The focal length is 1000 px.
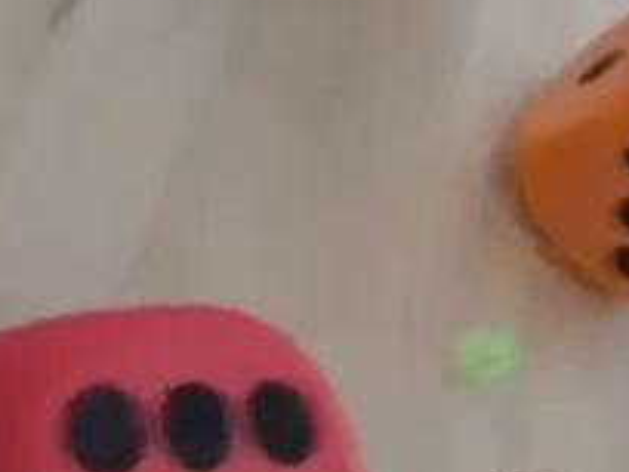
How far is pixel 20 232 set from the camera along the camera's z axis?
26.4 centimetres

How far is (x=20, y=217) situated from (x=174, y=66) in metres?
0.079

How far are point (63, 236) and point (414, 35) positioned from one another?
0.576 feet

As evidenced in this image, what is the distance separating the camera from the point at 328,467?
0.191 meters

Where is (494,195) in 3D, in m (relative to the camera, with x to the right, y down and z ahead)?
(0.063, -0.013, 0.387)

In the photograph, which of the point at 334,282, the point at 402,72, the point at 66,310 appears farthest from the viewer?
the point at 402,72

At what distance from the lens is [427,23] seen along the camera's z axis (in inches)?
15.79

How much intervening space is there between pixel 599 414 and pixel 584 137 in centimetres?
9.8

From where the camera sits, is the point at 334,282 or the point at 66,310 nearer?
the point at 66,310

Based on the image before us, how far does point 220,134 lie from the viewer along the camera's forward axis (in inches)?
12.60

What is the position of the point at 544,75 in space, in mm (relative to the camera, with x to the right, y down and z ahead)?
(88, -62, 433)

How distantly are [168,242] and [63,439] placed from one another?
134 millimetres

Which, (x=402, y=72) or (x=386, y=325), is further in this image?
(x=402, y=72)

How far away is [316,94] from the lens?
35.1 cm

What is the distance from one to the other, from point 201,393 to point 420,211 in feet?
0.630

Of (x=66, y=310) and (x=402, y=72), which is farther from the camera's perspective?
(x=402, y=72)

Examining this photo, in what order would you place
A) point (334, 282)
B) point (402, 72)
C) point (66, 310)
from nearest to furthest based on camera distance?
point (66, 310) < point (334, 282) < point (402, 72)

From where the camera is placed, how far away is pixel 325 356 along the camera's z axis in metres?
0.312

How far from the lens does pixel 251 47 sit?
34.2cm

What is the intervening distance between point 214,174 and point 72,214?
2.08 inches

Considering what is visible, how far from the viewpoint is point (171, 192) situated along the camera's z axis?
0.300m

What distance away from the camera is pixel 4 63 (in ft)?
0.924

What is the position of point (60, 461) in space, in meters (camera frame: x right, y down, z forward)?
(-0.042, 0.037, 0.160)
